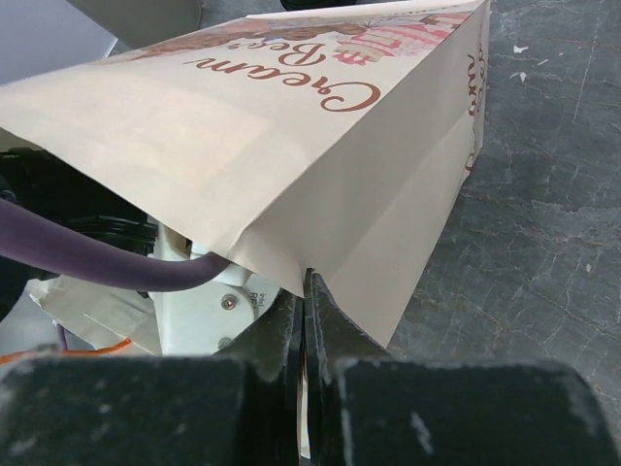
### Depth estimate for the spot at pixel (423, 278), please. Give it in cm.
34 cm

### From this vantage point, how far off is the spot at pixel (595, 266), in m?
0.29 m

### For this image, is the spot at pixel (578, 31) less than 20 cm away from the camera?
no

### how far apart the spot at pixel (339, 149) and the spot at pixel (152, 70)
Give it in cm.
9 cm

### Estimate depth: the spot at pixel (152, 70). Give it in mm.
171 mm

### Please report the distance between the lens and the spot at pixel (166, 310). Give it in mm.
151 mm

